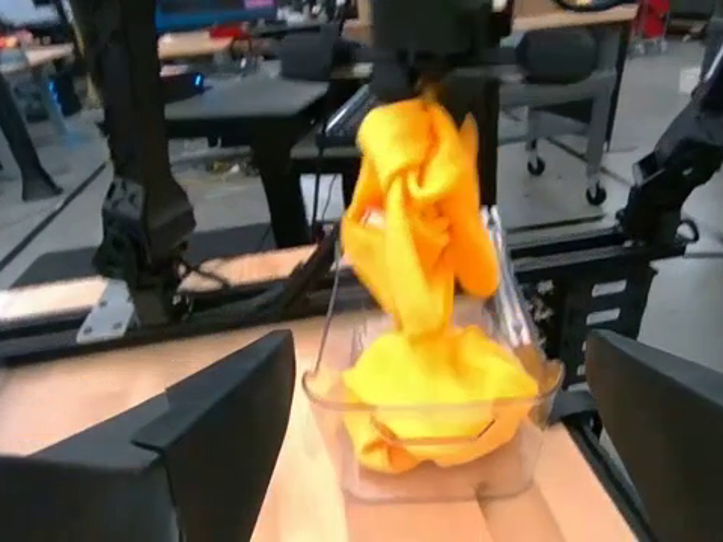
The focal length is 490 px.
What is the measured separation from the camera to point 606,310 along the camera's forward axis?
0.59 m

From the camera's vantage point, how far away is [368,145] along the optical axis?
0.31 meters

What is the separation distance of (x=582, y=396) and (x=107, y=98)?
477 mm

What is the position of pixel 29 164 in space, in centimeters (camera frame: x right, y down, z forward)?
(-233.7, -75.0, 360.3)

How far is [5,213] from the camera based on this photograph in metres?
3.47

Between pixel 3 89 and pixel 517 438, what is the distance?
14.020ft

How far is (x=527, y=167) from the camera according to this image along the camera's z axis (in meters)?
3.09

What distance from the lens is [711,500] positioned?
0.07 metres

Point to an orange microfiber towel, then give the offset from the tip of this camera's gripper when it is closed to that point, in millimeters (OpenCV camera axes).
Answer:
(416, 211), offset (17, -57, 196)

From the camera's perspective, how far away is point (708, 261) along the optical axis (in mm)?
1874

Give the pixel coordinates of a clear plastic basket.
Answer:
(523, 339)

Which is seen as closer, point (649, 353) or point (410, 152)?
point (649, 353)

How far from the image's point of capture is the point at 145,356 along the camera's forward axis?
0.53 m

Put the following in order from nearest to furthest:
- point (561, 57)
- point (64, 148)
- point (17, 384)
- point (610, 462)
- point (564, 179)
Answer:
point (561, 57), point (610, 462), point (17, 384), point (564, 179), point (64, 148)

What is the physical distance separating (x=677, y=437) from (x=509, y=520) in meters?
0.29

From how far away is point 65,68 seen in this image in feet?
15.89

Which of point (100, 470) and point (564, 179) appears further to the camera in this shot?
point (564, 179)

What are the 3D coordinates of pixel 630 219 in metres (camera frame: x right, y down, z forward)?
(0.336, -0.065, 0.585)

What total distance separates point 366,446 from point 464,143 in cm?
21.4
